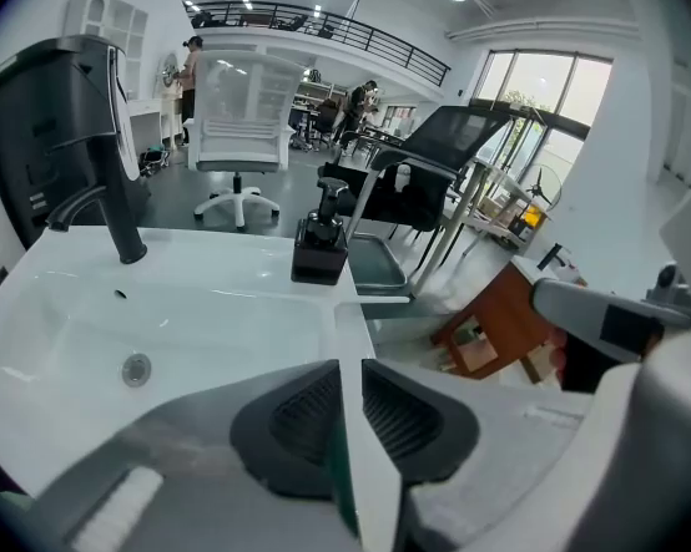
Q: Taking depth into account, what's the distance between pixel (368, 257) and pixel (282, 208)?
A: 70.8 centimetres.
Q: Compute the depth of pixel (292, 148) in camera coordinates.
A: 279.2 centimetres.
Q: For this photo, is pixel (368, 257) or pixel (485, 251) closer to the camera?
A: Pixel (368, 257).
Q: How far does pixel (282, 208) lie from the point of view of this shot?
A: 126.1 centimetres.
Q: Does pixel (218, 247) appear closer to the camera than pixel (429, 120) in this picture? Return a boolean.
A: True
Q: What's the z-distance of pixel (312, 246) from the camera?
A: 21.8 centimetres.
